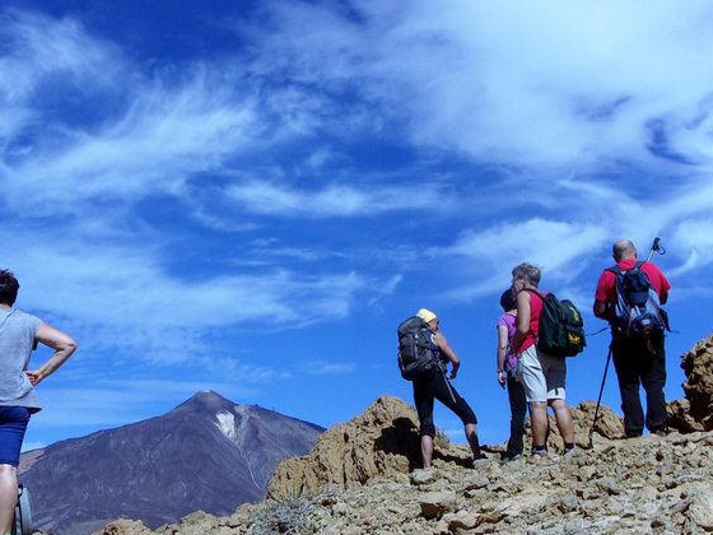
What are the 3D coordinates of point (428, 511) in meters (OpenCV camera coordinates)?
(0.64, 2.16, 7.11)

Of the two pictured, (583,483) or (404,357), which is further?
(404,357)

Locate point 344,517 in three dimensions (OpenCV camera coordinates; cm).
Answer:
(-11, 241, 778)

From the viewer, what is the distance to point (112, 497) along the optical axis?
1133 inches

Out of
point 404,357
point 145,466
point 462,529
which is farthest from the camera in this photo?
point 145,466

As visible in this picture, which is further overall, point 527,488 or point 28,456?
point 28,456

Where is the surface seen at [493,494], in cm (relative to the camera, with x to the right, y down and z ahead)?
(122, 203, 716)

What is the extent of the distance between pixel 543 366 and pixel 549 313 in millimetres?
577

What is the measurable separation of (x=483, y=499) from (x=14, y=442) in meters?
4.34

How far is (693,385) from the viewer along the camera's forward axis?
921 cm

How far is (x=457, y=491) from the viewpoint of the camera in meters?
7.65

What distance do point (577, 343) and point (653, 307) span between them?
89 cm

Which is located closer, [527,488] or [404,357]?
[527,488]

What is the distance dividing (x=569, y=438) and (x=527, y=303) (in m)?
1.52

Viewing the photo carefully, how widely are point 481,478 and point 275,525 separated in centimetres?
205

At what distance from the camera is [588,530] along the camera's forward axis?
5.81 meters

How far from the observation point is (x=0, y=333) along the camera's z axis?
7.83m

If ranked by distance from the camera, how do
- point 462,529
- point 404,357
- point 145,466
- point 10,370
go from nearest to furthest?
point 462,529 → point 10,370 → point 404,357 → point 145,466

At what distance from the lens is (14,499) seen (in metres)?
7.78

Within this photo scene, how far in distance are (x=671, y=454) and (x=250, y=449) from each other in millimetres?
27606

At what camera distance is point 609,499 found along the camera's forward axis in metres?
6.30

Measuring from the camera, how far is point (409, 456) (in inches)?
401

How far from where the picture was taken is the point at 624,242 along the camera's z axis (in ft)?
29.3
